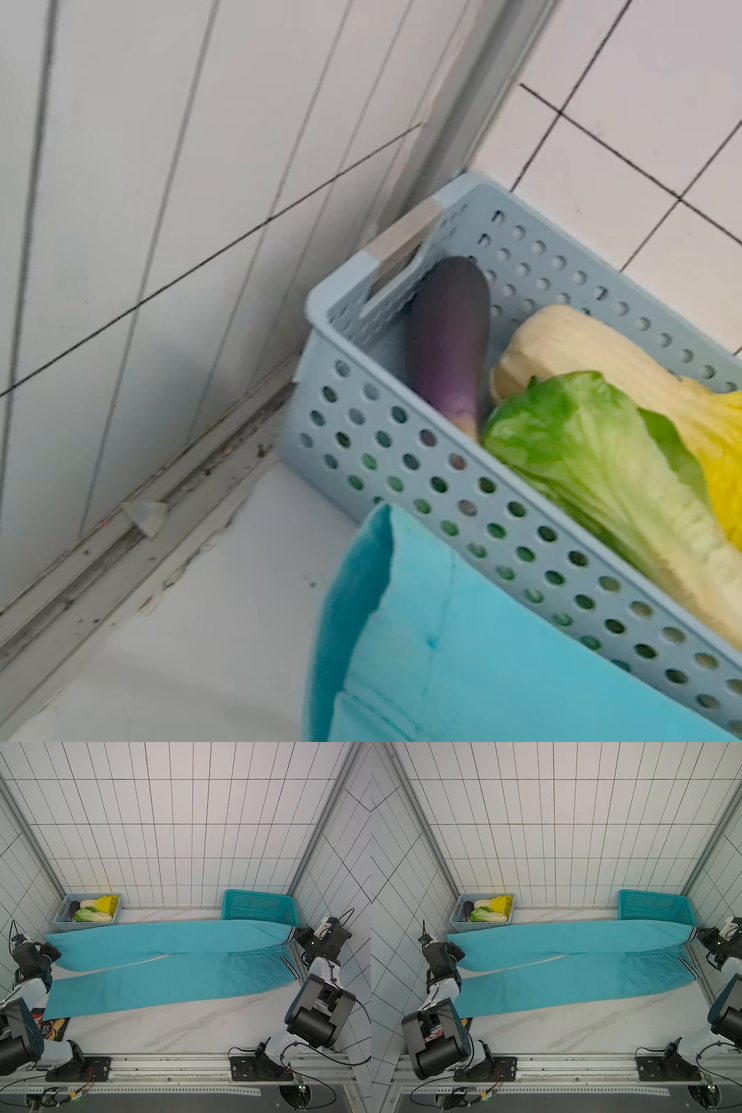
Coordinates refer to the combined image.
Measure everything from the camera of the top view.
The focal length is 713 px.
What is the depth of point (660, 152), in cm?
38.8
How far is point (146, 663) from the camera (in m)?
0.27
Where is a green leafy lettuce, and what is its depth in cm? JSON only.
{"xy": [605, 474], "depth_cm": 29.6}
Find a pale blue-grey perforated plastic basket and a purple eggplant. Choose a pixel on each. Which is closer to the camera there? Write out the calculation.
Pale blue-grey perforated plastic basket: at (454, 508), depth ≈ 30.1 cm
Purple eggplant: at (446, 344), depth ≈ 37.5 cm
Comparison: 30.1 < 37.5
Closer to the camera: pale blue-grey perforated plastic basket
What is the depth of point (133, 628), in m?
0.27
